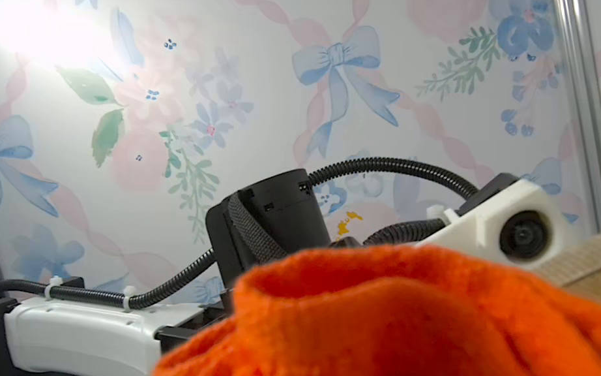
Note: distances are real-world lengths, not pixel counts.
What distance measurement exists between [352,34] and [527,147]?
0.35 meters

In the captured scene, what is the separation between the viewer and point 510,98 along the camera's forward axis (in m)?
0.74

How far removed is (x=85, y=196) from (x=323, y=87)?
401mm

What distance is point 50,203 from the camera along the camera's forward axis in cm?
71.0

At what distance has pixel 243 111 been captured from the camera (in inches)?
27.85

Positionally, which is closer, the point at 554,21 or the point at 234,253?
the point at 234,253

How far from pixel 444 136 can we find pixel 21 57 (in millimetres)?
658

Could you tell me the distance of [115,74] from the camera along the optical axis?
0.70 metres

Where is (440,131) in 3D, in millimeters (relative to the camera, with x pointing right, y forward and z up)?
(236, 731, 86)

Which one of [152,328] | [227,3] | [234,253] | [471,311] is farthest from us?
[227,3]

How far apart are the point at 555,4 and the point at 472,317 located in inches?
33.31

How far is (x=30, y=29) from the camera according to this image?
2.319 ft

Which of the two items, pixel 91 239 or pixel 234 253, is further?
pixel 91 239

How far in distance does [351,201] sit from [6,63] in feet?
1.80

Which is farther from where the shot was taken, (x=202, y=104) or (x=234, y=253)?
(x=202, y=104)

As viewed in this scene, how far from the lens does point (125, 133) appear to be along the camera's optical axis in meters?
0.71

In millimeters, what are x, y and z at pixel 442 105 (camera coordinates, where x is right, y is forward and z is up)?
(239, 731, 126)

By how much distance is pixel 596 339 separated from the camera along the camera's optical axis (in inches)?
2.41

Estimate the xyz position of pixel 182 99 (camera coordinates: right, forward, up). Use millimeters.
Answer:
(-177, 705, 121)

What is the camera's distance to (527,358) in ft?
0.21

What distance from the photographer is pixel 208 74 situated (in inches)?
27.79

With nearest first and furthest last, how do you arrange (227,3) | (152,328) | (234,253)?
(234,253) < (152,328) < (227,3)

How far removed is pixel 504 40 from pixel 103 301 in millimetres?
705
